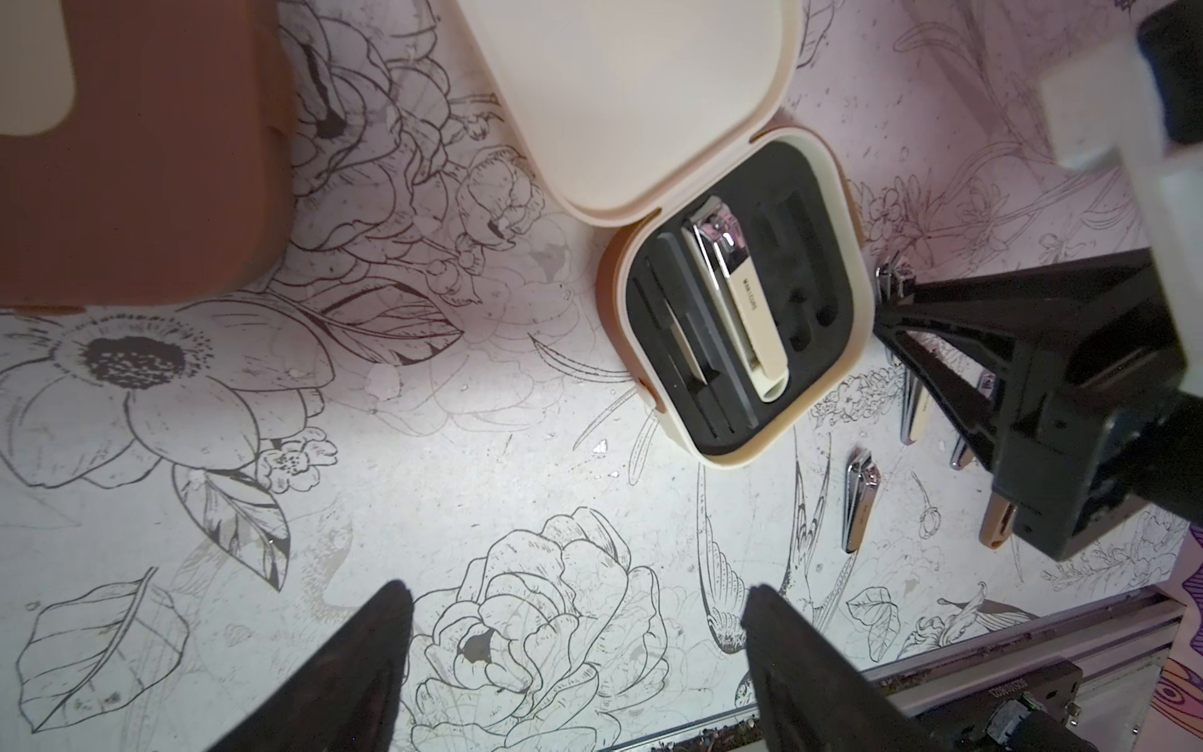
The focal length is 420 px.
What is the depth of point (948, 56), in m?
0.196
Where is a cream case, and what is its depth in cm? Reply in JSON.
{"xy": [641, 89], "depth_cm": 15.4}
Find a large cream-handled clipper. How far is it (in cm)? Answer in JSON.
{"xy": [712, 228], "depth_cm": 15.7}
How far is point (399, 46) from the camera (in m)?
0.129
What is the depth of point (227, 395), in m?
0.134
